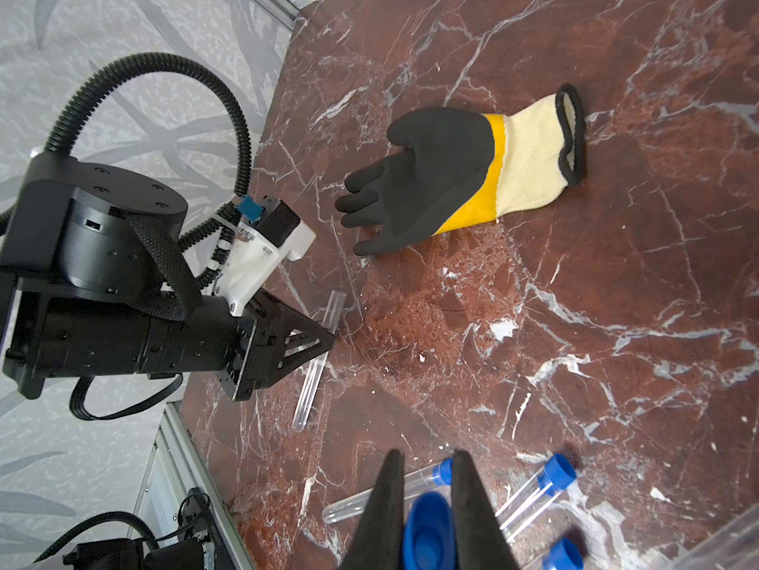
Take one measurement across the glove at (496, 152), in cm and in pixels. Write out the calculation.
Physical span ≈ 24.0 cm
Endpoints: (336, 201), (584, 126)
Span in pixels = √((584 - 336)² + (201 - 126)²) = 259 px
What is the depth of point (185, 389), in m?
0.641
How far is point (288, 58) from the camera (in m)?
0.581
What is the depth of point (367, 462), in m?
0.302
